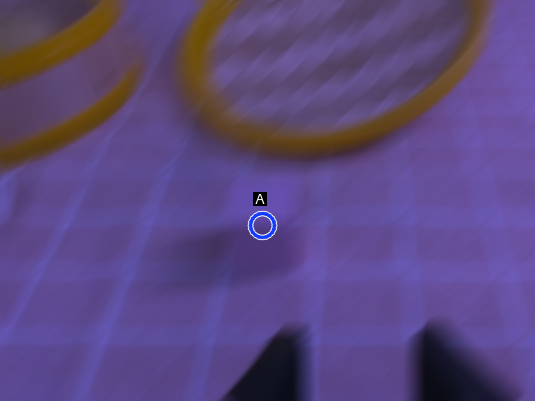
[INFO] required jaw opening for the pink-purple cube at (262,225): 35 millimeters
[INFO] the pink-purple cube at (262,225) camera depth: 268 millimeters
